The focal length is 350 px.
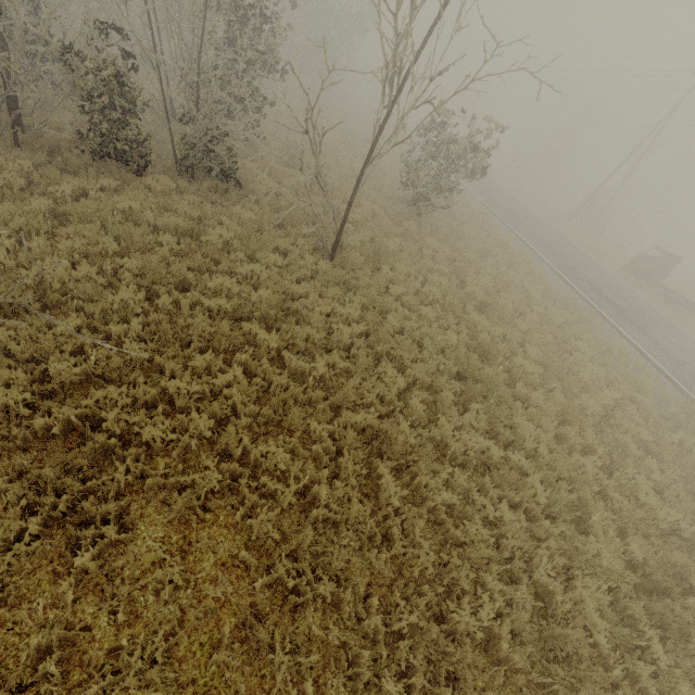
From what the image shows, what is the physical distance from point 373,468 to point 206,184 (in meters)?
9.47

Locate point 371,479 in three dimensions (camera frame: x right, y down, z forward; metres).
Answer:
(0.42, 2.27, 5.98)

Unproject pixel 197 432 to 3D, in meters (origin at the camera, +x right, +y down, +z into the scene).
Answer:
(-2.23, 1.26, 5.15)

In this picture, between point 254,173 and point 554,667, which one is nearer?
point 554,667

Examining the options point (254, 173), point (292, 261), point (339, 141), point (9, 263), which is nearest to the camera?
point (9, 263)

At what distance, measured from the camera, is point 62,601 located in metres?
3.62

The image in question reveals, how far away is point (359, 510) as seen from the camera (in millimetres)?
5289

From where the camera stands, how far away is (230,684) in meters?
3.60

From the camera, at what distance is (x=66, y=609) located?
3.57 m

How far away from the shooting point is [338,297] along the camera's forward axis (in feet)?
31.0

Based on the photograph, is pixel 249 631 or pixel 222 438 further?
pixel 222 438

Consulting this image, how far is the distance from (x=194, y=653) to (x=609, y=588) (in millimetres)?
6705

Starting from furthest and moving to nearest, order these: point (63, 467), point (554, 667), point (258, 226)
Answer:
point (258, 226) → point (554, 667) → point (63, 467)

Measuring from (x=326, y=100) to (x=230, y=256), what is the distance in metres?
31.8

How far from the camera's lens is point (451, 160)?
592 inches

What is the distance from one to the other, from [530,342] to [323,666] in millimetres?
10249

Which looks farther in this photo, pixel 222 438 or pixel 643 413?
pixel 643 413

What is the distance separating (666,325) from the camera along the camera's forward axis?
59.0ft

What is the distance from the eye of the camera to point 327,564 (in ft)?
14.6

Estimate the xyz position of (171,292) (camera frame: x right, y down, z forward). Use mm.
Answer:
(-3803, -1182, 7488)

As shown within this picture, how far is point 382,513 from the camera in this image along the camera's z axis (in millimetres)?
5191

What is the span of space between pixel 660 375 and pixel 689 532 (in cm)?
861

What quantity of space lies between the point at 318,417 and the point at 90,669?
407cm
